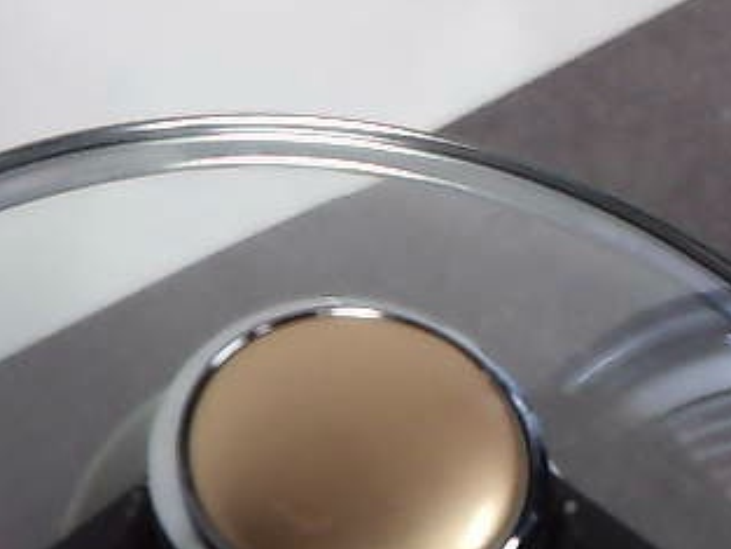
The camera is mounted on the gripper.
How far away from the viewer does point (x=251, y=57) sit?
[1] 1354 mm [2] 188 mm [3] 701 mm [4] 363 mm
3
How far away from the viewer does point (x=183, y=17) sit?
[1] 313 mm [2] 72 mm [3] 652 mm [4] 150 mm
3
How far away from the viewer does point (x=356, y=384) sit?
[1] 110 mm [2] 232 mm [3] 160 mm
1
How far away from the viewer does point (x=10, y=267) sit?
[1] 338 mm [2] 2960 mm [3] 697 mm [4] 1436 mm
3
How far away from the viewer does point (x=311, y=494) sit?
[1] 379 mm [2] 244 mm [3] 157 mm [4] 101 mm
4
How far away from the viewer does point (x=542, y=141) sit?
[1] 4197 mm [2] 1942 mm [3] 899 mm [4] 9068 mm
3
